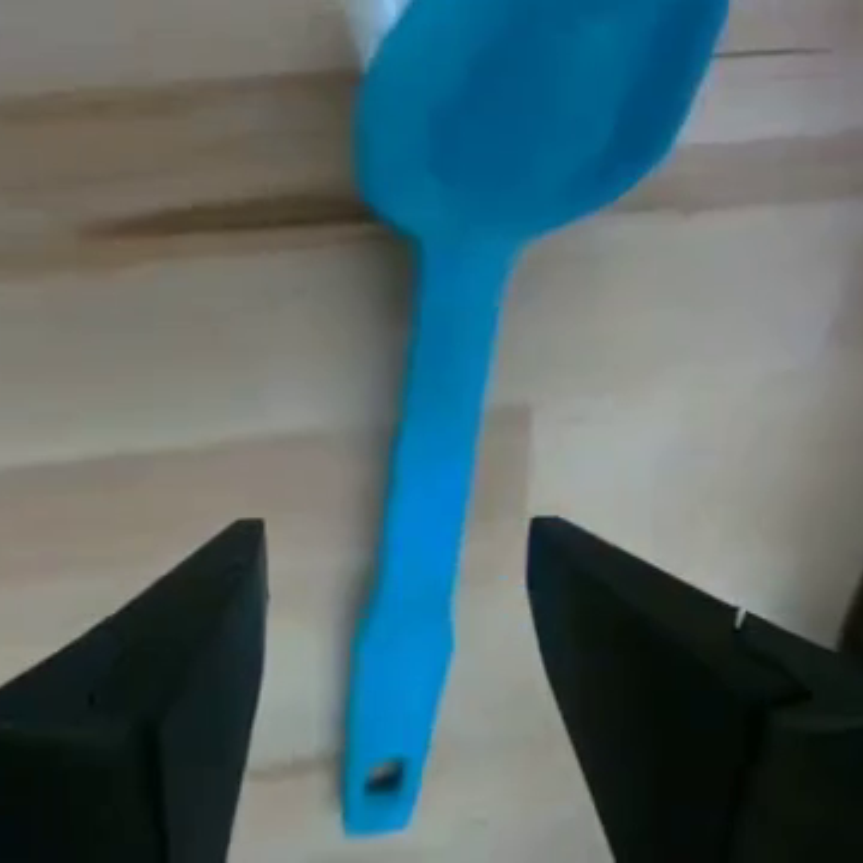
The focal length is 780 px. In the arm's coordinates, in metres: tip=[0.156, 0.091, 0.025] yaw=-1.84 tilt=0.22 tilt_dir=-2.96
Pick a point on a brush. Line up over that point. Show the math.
Brush: pixel (466, 336)
Going straight down, the gripper lands at: (381, 424)
Error right in the picture ≈ 0.013 m
Error up in the picture ≈ 0.018 m
Picture right, in the arm's axes = (cos(yaw), sin(yaw)) = (cos(-1.84), sin(-1.84)) = (-0.266, -0.964)
Picture up, in the arm's axes = (-sin(yaw), cos(yaw)) = (0.964, -0.266)
Move = error right · picture right + error up · picture up = 0.013 · (-0.266, -0.964) + 0.018 · (0.964, -0.266) = (0.014, -0.017) m
Goal = tip + move = (0.156, 0.091) + (0.014, -0.017) = (0.170, 0.074) m
Distance to move = √(0.014² + (-0.017)²) = 0.022 m
Lined up to begin with (within 0.02 m)? 0.022 ≥ 0.02, so no
